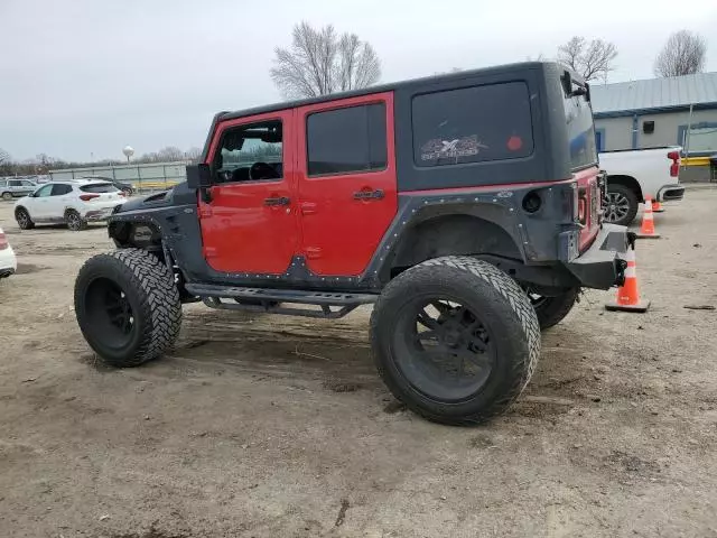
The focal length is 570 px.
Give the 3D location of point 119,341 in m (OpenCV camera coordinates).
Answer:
(-2.06, 0.62, 4.94)

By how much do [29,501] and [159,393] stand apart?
4.53ft

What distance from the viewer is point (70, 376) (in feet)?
15.6

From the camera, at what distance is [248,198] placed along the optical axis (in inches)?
172

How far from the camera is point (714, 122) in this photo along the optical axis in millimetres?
26047

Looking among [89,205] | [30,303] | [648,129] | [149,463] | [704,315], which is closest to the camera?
[149,463]

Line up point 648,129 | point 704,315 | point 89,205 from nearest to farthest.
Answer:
point 704,315
point 89,205
point 648,129

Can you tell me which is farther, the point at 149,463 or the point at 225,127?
the point at 225,127

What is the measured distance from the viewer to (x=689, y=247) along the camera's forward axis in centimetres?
904

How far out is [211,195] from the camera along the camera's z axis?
14.9ft

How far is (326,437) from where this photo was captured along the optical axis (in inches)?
136

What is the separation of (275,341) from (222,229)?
1.37 meters

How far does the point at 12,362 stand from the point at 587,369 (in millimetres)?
4934

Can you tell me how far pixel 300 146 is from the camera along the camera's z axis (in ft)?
13.5

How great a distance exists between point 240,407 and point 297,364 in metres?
0.89

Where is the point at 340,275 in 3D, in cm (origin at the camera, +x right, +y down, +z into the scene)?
(-13, 4, 410)

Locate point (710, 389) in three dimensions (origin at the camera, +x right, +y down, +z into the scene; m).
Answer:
(2.35, 0.80, 3.82)

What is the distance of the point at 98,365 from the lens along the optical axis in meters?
4.99

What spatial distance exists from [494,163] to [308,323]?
10.1 ft

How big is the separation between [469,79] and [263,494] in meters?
2.63

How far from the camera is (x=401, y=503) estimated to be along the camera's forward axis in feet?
9.00

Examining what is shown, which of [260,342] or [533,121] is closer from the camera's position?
[533,121]

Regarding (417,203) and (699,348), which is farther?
(699,348)
